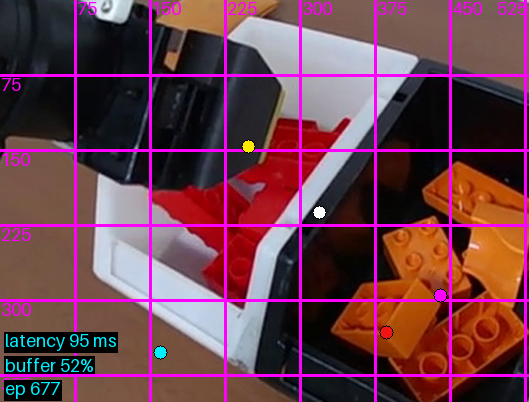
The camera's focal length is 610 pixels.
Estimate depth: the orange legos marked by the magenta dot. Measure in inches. 11 in.
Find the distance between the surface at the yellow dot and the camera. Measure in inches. 10 in.
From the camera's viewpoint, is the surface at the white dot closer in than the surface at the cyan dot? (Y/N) Y.
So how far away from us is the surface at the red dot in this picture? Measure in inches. 10 in.
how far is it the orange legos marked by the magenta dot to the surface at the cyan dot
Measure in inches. 6 in.
